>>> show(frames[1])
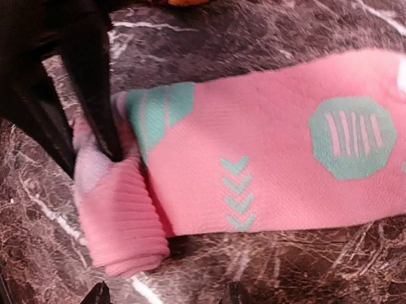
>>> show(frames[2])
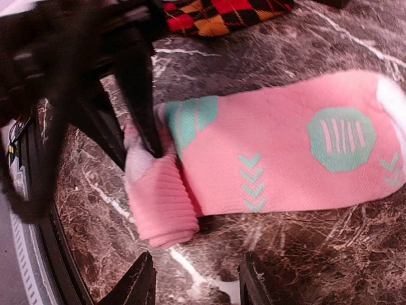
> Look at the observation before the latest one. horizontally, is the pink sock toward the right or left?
right
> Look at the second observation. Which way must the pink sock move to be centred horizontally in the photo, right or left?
left
